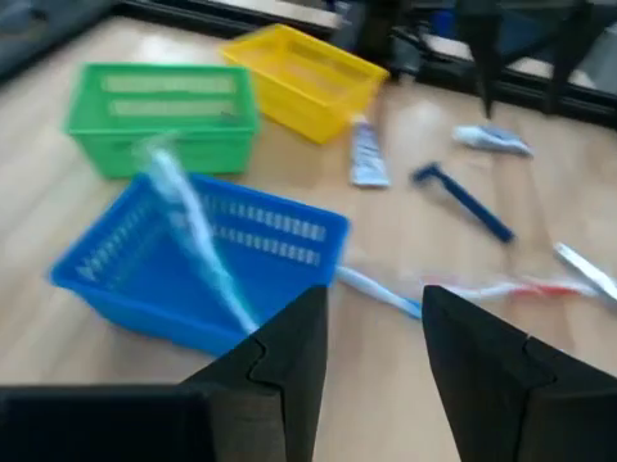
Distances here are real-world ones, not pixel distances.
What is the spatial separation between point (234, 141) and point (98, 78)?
5.97 inches

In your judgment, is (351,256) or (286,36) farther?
(286,36)

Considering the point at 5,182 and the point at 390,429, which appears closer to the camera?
the point at 390,429

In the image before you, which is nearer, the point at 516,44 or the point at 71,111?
the point at 71,111

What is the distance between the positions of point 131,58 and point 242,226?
34.0cm

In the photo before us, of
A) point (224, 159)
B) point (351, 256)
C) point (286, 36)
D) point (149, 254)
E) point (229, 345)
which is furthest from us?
point (286, 36)

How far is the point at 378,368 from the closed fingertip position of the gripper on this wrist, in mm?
189

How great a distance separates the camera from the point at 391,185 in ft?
1.356

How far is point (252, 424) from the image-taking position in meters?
0.048

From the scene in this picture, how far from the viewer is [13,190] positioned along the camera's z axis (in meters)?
0.359

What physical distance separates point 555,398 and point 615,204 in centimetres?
49.5

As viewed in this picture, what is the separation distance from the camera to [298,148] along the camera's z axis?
0.439 meters

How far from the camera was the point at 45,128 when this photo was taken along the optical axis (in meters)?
0.418

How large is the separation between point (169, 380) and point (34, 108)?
33.7 centimetres

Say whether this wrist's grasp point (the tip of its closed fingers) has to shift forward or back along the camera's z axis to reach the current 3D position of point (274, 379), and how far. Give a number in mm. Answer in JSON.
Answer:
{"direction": "back", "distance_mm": 47}

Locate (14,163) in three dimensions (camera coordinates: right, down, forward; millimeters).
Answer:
(-256, -59, 381)

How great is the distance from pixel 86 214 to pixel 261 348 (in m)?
0.327

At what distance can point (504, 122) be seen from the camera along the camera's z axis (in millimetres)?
527

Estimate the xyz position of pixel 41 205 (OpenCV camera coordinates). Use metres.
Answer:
(-0.215, -0.020, 0.351)

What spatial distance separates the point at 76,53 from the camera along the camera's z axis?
0.523 metres

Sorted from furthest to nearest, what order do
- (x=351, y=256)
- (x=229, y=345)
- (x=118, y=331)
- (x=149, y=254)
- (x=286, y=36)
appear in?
(x=286, y=36) → (x=351, y=256) → (x=149, y=254) → (x=118, y=331) → (x=229, y=345)

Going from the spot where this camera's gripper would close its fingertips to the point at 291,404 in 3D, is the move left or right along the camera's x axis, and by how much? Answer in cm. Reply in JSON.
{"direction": "left", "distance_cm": 2.1}

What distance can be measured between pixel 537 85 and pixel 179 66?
0.489 meters

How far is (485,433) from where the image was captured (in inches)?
2.74

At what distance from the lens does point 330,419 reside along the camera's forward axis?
0.255m

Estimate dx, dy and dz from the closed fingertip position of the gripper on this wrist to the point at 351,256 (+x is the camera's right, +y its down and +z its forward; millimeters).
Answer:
(18, 1, 238)

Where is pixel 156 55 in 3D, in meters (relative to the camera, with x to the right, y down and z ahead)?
(-0.191, -0.222, 0.540)
